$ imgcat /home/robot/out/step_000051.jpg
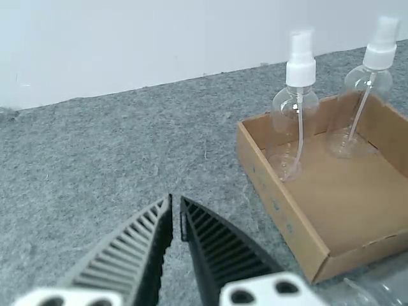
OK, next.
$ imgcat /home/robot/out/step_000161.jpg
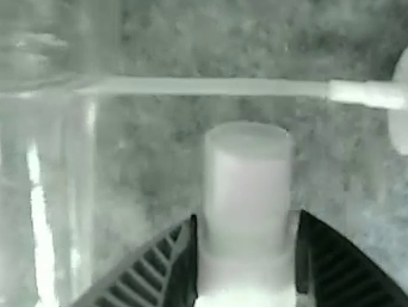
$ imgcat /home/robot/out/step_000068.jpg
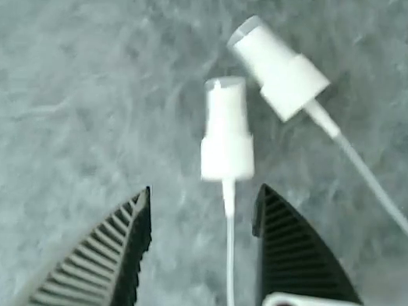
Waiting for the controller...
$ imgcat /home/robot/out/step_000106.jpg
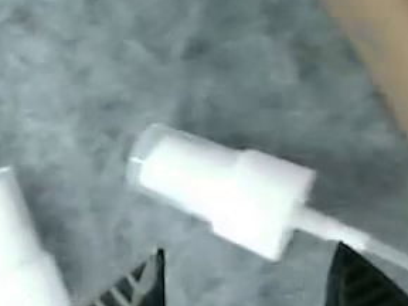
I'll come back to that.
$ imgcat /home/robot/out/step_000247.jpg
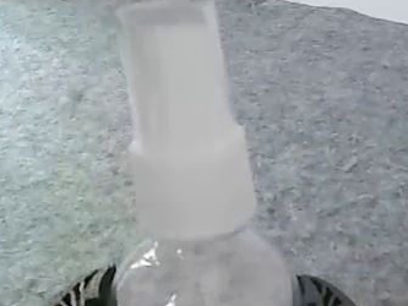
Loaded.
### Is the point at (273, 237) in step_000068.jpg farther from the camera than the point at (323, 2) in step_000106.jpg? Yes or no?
no

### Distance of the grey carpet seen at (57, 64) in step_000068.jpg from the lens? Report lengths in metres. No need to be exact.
0.15

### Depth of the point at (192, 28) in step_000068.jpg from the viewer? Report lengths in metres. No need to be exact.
0.15

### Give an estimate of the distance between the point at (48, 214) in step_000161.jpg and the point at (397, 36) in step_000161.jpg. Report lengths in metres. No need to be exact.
0.09

